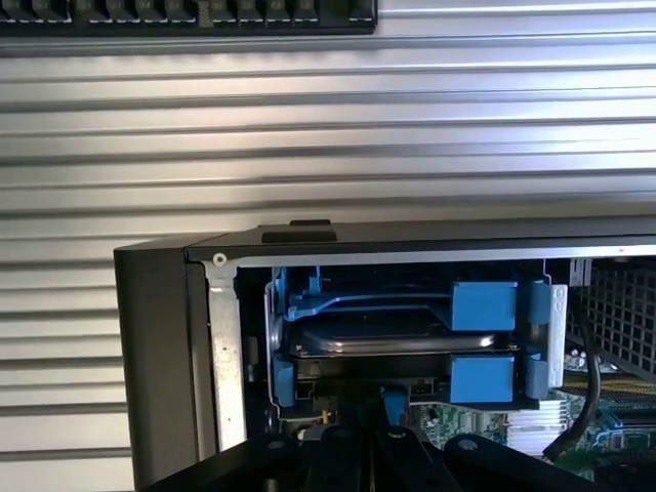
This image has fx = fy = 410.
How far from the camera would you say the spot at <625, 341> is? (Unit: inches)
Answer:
About 7.9 inches.
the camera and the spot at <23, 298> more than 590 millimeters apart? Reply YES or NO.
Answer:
NO
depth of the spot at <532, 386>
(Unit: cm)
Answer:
Looks like 16.5 centimeters.
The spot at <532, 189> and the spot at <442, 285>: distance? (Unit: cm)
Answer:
Looks like 18.2 centimeters.
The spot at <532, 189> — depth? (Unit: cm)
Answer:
32.1 centimeters from the camera.
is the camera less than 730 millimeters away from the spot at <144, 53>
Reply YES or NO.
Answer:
YES
